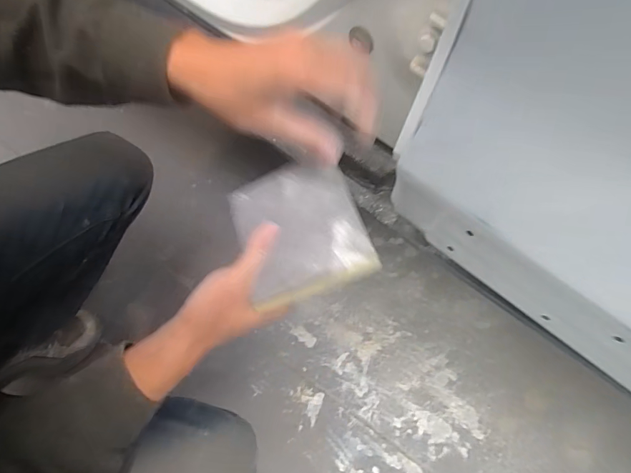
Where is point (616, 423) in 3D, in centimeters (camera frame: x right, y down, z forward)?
(54.8, 34.1, 73.2)

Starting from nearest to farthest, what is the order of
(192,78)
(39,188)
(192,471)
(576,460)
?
(192,78), (192,471), (39,188), (576,460)

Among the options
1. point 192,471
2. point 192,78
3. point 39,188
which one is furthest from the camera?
point 39,188

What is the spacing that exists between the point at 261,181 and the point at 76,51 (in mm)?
167

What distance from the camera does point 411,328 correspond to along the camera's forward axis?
79.8 cm

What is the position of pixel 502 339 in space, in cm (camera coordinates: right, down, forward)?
(37.0, 20.4, 79.4)

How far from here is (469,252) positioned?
16.59 inches

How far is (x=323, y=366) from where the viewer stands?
76.0cm

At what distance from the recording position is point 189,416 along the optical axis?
45.5 cm

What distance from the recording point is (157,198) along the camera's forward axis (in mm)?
863

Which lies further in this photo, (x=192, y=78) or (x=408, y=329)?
(x=408, y=329)

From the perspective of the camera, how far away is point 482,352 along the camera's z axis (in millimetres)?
786

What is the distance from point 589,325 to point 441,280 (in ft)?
1.539

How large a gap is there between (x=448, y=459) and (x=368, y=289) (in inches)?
13.07

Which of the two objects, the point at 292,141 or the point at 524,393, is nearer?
the point at 292,141

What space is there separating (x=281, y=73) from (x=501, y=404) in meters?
0.737

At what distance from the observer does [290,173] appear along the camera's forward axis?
0.350 meters

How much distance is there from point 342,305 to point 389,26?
1.853 feet

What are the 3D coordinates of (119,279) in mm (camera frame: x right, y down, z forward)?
(-385, 85, 792)

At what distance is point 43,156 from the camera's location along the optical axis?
0.525 m

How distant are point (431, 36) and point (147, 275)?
69.6 centimetres

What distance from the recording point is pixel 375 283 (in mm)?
824
